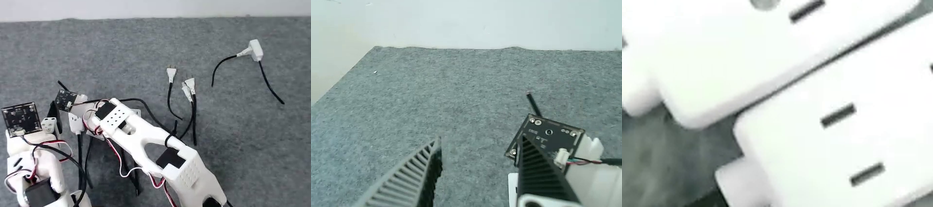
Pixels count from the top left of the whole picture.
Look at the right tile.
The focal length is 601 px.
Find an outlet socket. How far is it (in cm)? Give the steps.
Location: (876, 125)
Edges: (846, 56), (919, 197)
Size in pixels = sqrt((919 - 846)**2 + (197 - 56)**2) = 159 px
Physical size ~ 2.9 cm
Distance from the camera = focal length * physical size / size in pixels = 601 * 2.9 / 159 = 11.0 cm
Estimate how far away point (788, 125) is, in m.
0.10
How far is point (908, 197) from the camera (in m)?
0.11
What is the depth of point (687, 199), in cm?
12.1
